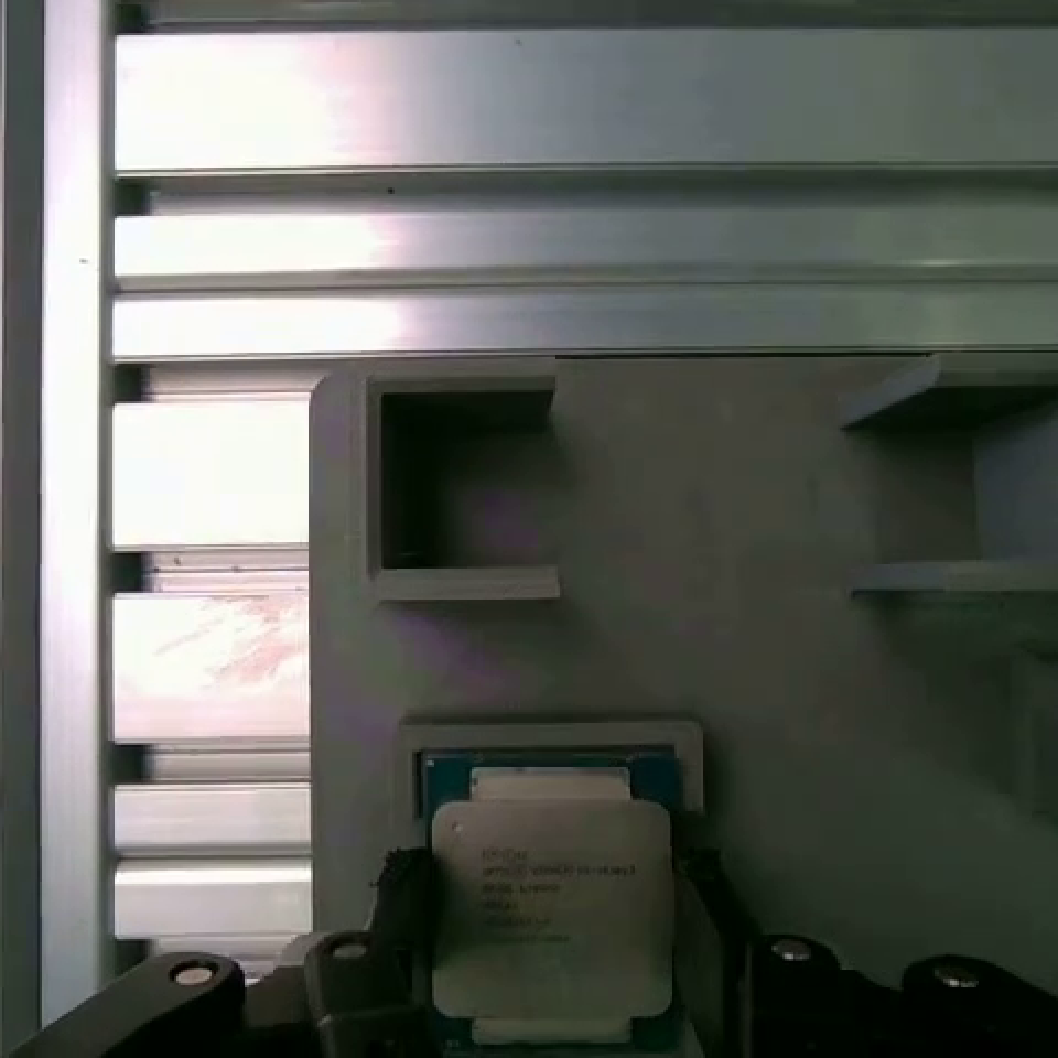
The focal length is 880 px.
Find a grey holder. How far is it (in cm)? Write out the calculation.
Location: (1048, 419)
Endpoints: (990, 354), (998, 592)
Size in the image = √((998 − 990)² + (592 − 354)²) = 238 px
Actual size ≈ 3.9 cm
Distance from the camera = focal length × actual size / size in the image = 880 × 3.9 / 238 = 14.4 cm
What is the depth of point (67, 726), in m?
0.180
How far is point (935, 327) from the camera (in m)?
0.185
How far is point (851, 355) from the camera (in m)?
0.188
